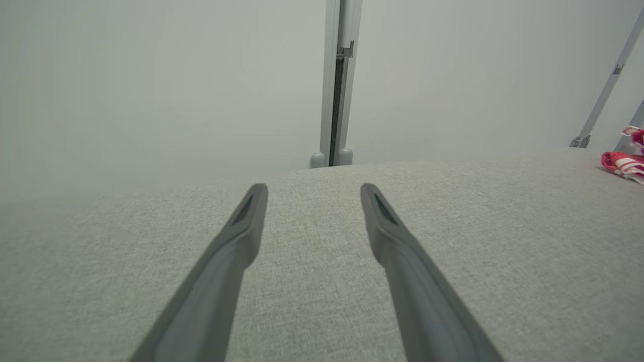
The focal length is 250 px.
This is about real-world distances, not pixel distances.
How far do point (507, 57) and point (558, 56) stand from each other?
0.727 ft

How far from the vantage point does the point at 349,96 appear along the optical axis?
636 millimetres

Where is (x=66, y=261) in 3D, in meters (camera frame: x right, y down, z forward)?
(-0.188, 0.053, 0.170)

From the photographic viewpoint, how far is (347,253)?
0.181m

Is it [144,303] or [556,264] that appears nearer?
[144,303]

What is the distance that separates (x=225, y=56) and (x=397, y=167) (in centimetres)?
43.6

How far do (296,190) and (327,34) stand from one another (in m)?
0.449

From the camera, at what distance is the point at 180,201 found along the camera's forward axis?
0.246m

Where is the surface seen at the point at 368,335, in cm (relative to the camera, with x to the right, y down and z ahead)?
(2.5, 7.9, 13.0)

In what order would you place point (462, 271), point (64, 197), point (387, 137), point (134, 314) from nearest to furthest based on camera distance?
point (134, 314)
point (462, 271)
point (64, 197)
point (387, 137)

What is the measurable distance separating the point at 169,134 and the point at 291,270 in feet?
1.768

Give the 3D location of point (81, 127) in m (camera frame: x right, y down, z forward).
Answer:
(-0.510, -0.133, 0.495)

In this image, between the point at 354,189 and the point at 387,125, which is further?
the point at 387,125

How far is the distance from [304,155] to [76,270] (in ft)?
1.806

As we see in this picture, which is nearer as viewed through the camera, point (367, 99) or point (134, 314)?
point (134, 314)

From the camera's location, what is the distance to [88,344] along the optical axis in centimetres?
12.1

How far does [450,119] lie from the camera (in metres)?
0.750

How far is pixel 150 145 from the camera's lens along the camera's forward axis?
552 millimetres

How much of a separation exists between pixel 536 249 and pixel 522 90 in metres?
0.840

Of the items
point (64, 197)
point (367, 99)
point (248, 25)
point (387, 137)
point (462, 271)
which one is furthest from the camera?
point (387, 137)

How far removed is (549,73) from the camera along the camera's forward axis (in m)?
0.758

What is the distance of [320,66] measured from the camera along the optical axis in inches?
22.45

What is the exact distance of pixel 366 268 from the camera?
0.552 ft
